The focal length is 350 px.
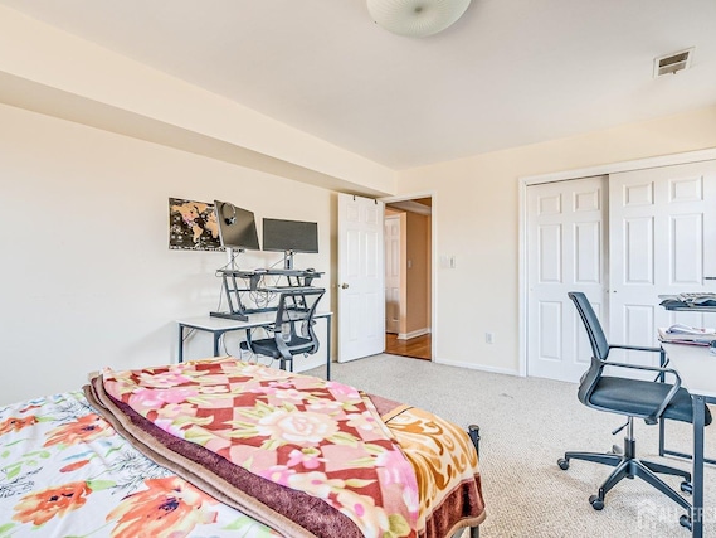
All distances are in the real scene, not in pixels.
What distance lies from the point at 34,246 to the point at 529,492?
3.23 m

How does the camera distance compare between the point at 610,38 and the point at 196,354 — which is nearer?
the point at 610,38

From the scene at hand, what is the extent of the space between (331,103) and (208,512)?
9.10ft

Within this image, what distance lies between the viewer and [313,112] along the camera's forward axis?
116 inches

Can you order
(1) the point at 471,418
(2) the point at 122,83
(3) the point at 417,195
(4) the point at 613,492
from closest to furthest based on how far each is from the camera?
(4) the point at 613,492
(2) the point at 122,83
(1) the point at 471,418
(3) the point at 417,195

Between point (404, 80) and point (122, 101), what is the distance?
1.82m

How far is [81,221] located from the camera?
2478 millimetres

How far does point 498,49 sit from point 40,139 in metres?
2.96

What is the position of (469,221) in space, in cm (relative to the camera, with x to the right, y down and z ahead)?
(132, -56, 407)

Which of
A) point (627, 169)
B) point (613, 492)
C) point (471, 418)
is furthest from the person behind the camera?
point (627, 169)

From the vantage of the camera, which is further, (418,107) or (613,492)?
(418,107)

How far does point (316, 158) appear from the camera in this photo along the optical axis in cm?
350

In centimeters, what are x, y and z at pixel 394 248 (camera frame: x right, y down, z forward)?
(65, -35, 611)

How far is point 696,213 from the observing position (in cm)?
287

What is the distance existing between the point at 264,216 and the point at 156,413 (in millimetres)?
2784

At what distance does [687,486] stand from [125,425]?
7.86 ft

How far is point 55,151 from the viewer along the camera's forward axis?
2.38 meters

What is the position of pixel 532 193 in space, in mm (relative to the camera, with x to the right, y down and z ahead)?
(1890, -812, 3711)

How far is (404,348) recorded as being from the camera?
5.15 meters

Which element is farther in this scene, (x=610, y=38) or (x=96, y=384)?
(x=610, y=38)

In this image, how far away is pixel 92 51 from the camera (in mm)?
2103

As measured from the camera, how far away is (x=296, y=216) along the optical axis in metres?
3.95

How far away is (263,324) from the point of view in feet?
8.85
